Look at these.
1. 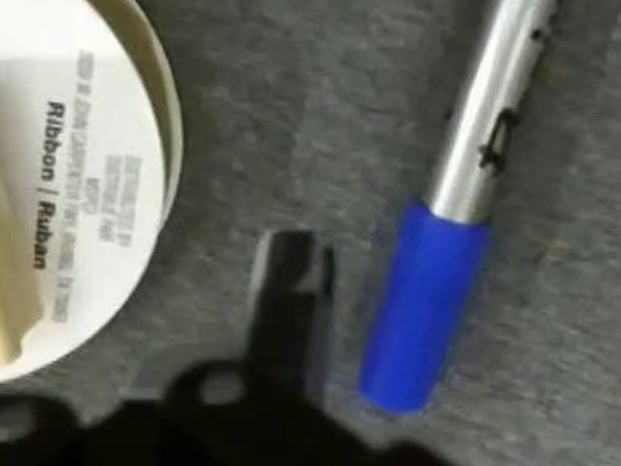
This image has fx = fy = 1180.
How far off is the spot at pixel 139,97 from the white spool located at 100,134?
1.0 centimeters.
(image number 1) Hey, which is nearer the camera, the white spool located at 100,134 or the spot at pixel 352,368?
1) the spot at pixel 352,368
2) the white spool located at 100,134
2)
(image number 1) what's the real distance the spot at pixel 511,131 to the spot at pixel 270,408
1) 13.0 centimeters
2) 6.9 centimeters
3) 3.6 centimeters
1)
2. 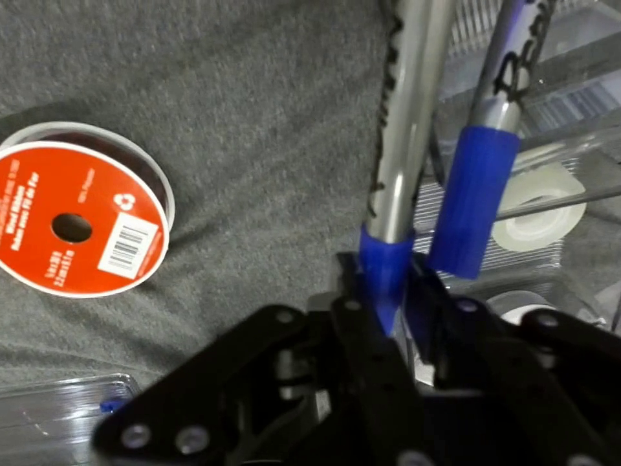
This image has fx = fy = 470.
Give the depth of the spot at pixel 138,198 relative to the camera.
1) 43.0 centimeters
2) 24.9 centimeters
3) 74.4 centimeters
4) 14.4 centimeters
2)
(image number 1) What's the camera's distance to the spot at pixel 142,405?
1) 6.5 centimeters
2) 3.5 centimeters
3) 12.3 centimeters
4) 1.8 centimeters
3)
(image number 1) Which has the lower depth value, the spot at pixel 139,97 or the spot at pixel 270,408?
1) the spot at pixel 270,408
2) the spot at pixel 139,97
1)
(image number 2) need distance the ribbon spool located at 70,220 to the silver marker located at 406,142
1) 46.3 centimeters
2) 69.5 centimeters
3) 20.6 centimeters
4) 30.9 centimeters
3)
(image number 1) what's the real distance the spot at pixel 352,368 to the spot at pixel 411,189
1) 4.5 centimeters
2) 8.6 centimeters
1)
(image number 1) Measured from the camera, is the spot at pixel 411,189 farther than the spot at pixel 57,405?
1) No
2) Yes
2)
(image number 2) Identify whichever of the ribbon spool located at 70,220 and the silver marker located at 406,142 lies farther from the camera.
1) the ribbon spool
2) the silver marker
1)
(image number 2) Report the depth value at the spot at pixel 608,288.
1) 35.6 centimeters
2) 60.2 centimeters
1)
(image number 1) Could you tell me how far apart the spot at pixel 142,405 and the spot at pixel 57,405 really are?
1.0 centimeters.
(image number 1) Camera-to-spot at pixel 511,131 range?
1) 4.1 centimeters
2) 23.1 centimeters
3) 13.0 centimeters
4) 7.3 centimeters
2)
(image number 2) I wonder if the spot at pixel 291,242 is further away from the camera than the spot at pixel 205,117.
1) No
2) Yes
2)
